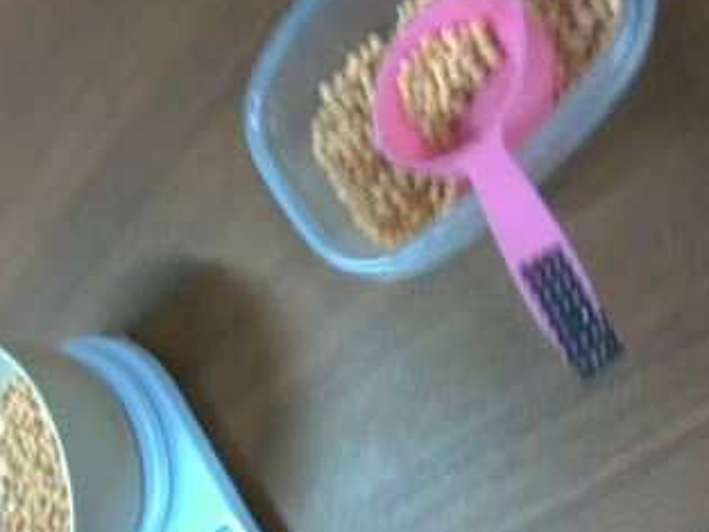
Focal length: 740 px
Q: How much distance separates the camera from the spot at (91, 66), in mm? Number only.
A: 484
Q: How far into the scene is the spot at (490, 456), counting from the camera, in mm? Number only.
A: 337
Q: Can you tell how far the spot at (211, 69) is from the camera, in mm? Number only.
A: 428
